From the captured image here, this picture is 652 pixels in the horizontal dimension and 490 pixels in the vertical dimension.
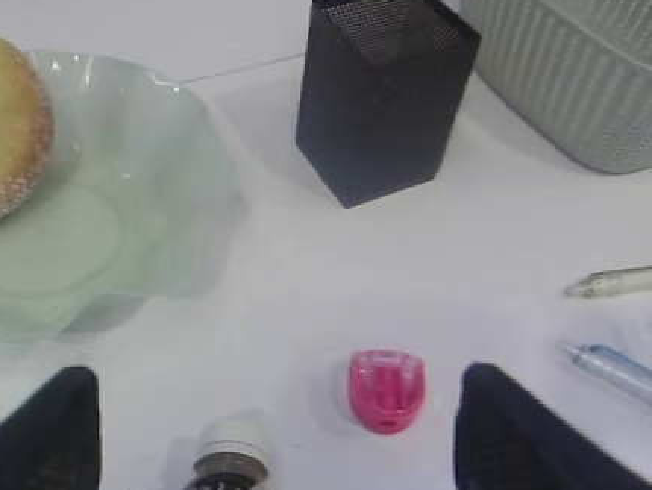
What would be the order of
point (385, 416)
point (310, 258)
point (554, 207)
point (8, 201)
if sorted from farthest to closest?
point (554, 207)
point (310, 258)
point (8, 201)
point (385, 416)

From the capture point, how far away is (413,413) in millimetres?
369

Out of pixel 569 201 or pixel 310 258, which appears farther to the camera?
pixel 569 201

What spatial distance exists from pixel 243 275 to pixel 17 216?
140 millimetres

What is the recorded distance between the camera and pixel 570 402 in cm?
40.0

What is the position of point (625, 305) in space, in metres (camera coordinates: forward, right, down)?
(0.446, 0.170, 0.034)

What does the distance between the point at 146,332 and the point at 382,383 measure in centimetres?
12.8

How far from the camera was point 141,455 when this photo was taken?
1.156ft

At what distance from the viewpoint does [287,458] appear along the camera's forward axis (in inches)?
14.19

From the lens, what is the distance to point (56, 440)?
95 millimetres

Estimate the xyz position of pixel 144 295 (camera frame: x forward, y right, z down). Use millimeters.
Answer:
(397, -98, 27)

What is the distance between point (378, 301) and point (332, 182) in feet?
0.291

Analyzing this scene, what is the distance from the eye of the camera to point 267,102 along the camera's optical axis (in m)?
0.534

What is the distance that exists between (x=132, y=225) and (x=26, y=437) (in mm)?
359

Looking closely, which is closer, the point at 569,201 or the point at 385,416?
the point at 385,416

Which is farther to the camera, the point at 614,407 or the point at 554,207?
the point at 554,207

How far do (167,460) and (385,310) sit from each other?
0.478 ft

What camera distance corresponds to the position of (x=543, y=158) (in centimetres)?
52.5

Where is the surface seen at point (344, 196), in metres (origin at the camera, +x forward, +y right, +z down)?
(0.467, 0.012, -0.030)

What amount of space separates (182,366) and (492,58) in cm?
32.1

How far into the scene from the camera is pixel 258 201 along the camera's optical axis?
18.45 inches

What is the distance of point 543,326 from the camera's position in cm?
43.0

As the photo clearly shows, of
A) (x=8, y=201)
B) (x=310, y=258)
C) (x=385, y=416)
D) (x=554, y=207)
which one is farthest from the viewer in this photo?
(x=554, y=207)
